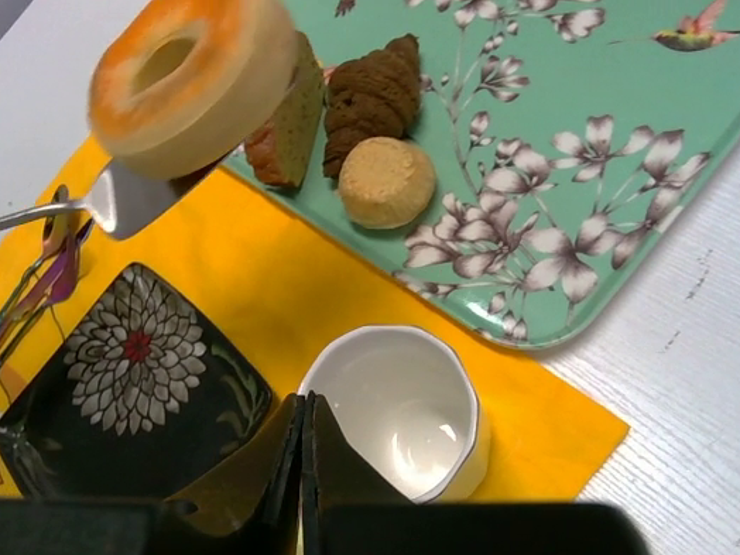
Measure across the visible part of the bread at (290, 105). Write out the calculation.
True size ~ 11.4 cm
Opposite edges: (267, 184), (309, 42)
Size in pixels = sqrt((309 - 267)**2 + (184 - 42)**2) = 148 px
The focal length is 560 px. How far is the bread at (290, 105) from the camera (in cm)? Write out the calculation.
Depth = focal length * true size / size in pixels = 560 * 11.4 / 148 = 43.1 cm
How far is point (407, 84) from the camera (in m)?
0.386
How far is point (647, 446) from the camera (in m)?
0.297
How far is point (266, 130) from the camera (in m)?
0.380
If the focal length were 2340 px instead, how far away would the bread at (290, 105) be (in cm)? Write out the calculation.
Depth = focal length * true size / size in pixels = 2340 * 11.4 / 148 = 180.2 cm
